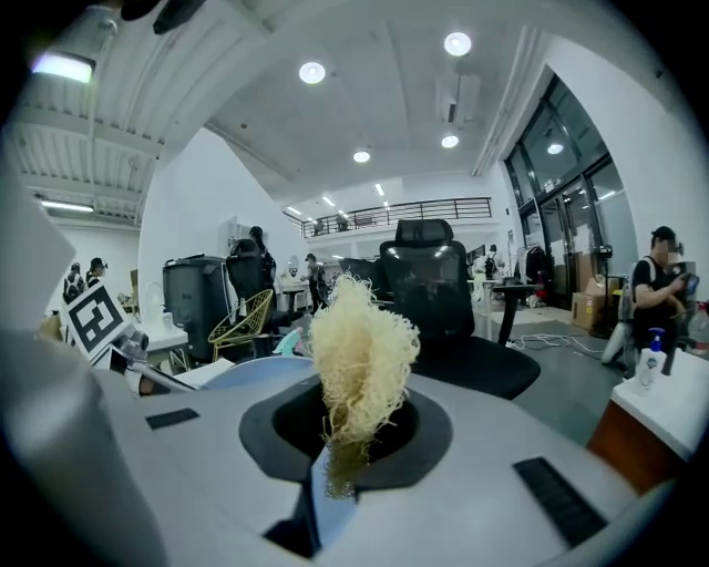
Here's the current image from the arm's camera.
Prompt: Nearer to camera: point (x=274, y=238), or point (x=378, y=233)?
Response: point (x=274, y=238)

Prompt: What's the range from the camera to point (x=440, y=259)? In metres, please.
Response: 0.85

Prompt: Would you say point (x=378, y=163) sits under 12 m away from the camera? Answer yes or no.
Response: yes

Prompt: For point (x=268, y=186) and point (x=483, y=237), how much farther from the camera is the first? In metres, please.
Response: 1.10

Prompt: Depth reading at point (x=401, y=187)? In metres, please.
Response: 5.07

